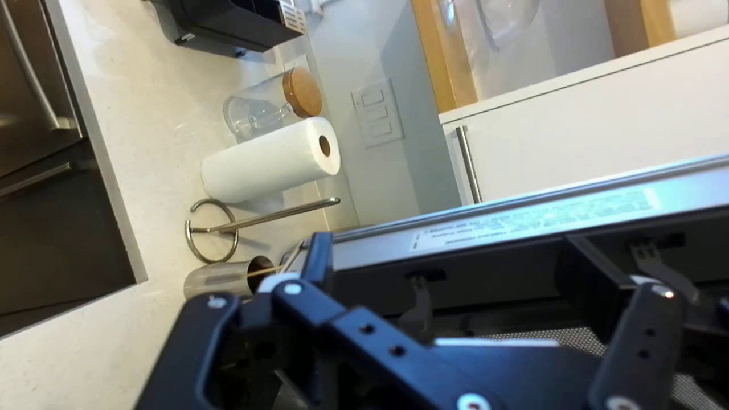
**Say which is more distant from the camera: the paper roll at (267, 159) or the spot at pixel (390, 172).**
Looks like the spot at pixel (390, 172).

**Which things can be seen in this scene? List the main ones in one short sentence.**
There is a white paper towel roll, a metal stand with a ring base, a clear jar with a cork lid, a metal cup, a wall plate, a white cabinet door with a handle, and black gripper parts.

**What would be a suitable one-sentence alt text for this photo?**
A sideways view of a kitchen from a wrist-mounted camera, with black gripper parts in the foreground and a light countertop behind.

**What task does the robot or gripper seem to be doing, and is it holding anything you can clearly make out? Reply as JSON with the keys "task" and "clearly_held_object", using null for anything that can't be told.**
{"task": null, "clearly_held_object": null}

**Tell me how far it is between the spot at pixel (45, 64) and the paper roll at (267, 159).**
I'd say 396mm.

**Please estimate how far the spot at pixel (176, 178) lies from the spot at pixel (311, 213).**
Around 464mm, point to point.

